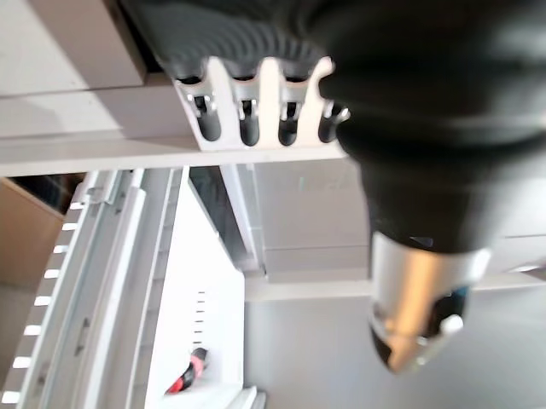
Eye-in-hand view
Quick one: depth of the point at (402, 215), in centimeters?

7 centimeters

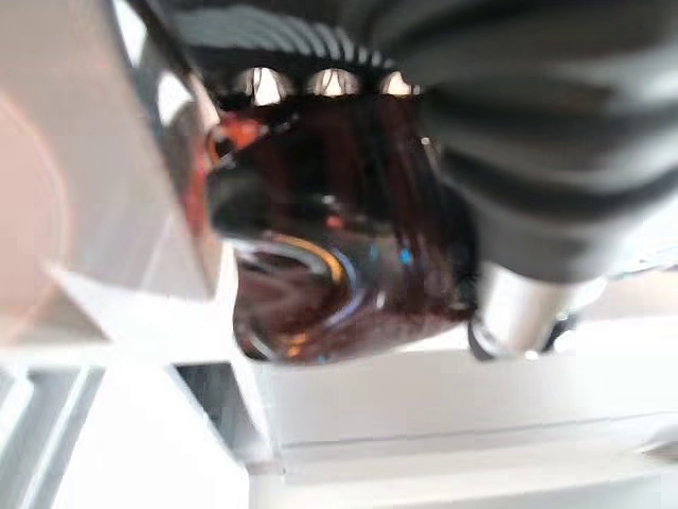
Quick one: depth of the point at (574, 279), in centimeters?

6 centimeters

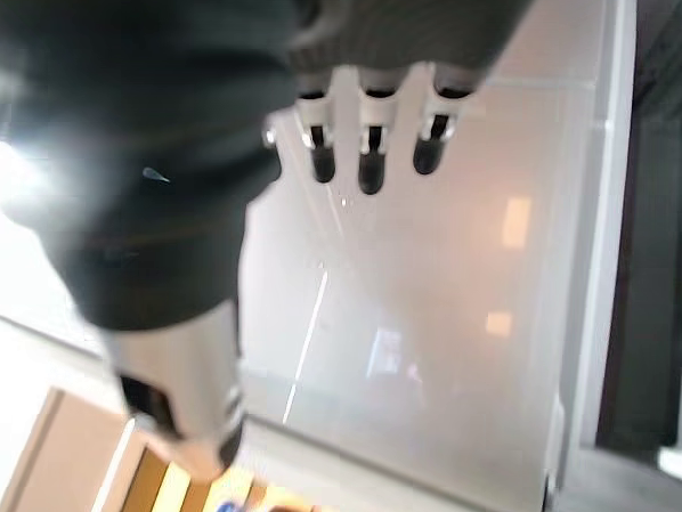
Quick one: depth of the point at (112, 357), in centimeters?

7 centimeters

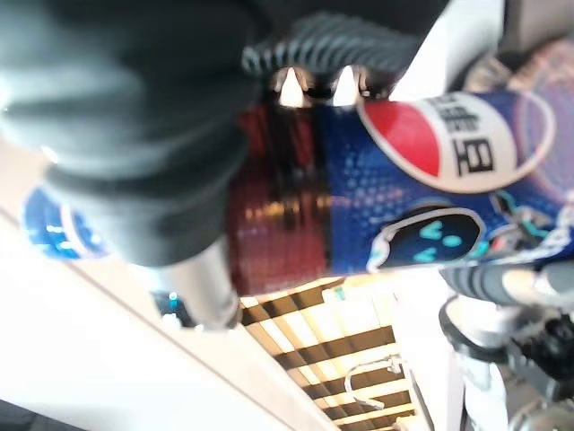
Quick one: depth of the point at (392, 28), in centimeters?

7 centimeters

